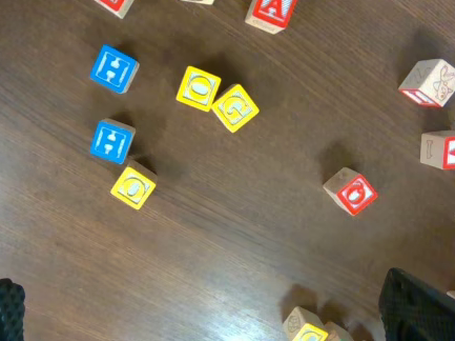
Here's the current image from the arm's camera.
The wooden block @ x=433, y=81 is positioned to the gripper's right.
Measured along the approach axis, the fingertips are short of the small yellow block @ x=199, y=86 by 0.220 m.
